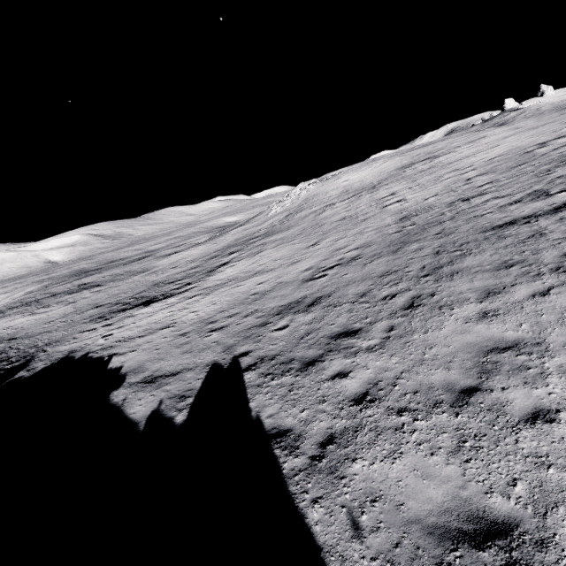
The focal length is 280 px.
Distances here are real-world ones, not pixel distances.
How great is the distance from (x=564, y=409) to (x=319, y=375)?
5.03 m

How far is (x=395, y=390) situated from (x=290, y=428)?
2.67 metres

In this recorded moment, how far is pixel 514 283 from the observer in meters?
8.53

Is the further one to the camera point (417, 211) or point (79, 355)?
point (417, 211)

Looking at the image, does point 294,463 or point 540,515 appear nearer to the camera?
point 540,515

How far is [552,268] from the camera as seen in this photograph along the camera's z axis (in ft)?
27.8

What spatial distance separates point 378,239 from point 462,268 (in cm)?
654

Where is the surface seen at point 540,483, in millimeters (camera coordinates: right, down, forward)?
(3879, 3014, 4258)

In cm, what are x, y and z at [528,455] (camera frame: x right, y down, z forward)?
(400, 282, 462)

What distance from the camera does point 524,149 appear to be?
20.8 meters

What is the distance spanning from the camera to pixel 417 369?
7070 millimetres

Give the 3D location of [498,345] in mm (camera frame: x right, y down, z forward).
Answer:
(5178, 1499, 6805)

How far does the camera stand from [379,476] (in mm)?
5137

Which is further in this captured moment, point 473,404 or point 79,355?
point 79,355

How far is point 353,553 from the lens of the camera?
4.24 meters

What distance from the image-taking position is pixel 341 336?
9.48m

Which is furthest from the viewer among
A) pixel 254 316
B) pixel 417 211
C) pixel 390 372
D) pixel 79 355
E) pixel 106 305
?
pixel 106 305

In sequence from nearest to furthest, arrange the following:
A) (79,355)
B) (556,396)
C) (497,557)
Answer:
(497,557), (556,396), (79,355)

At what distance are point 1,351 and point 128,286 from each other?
505 inches

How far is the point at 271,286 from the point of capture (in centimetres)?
1625

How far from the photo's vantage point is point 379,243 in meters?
15.8

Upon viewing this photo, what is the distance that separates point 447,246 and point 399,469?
33.3 ft

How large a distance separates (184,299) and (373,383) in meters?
16.2
